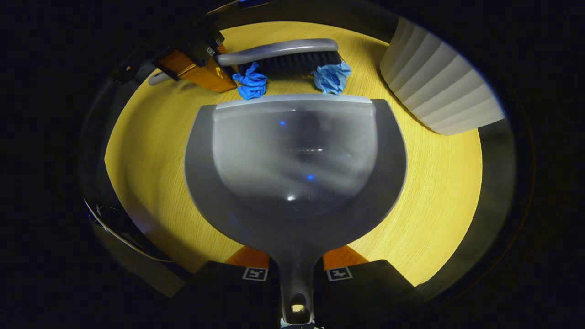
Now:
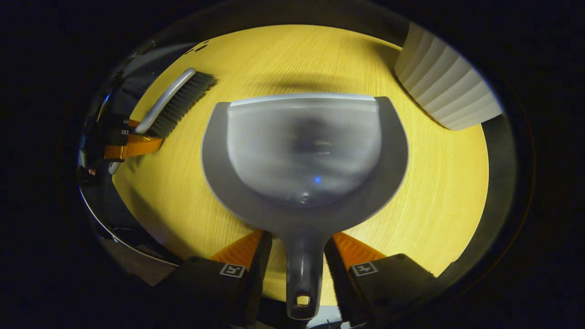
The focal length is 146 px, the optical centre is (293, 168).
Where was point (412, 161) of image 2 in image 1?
hidden
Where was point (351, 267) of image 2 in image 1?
on the gripper
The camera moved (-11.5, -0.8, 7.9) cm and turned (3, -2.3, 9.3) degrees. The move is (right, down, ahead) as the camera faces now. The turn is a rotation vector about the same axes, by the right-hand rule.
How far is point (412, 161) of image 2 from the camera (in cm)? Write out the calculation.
Same point in image 1: hidden, so can't triangulate
Estimated depth ≈ 13.9 cm
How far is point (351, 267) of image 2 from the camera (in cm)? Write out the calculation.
Same point in image 1: it moves with the camera, so can't triangulate
Estimated depth ≈ 6.5 cm
